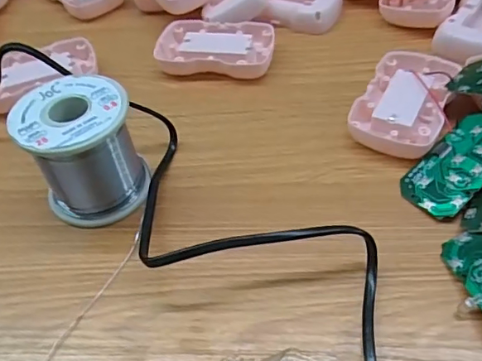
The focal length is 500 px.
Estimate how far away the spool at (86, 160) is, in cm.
29.0
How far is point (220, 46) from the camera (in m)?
0.379
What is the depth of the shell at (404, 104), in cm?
32.9
